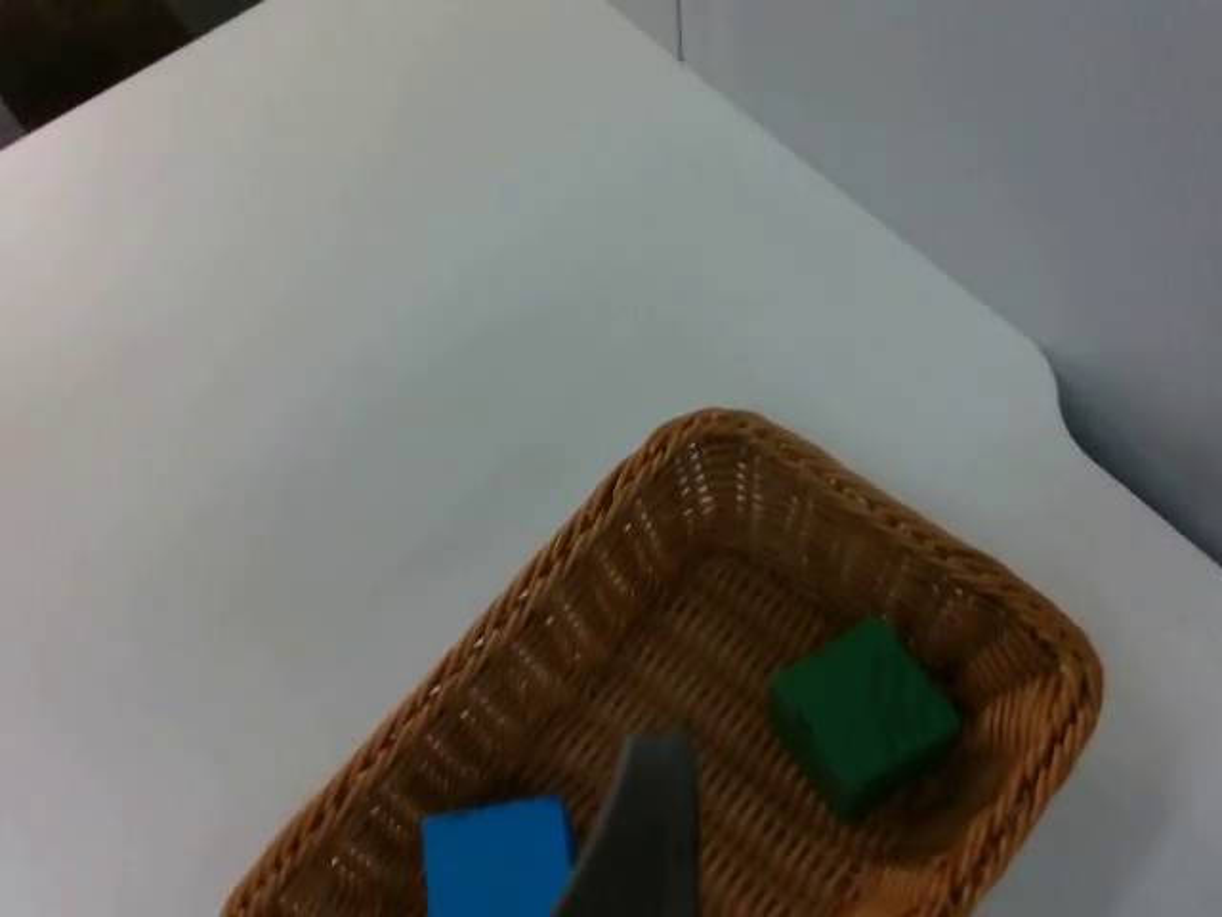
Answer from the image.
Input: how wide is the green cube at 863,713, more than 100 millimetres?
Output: no
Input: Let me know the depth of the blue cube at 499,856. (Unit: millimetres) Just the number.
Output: 399
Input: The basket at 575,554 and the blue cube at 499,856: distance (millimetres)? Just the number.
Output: 115
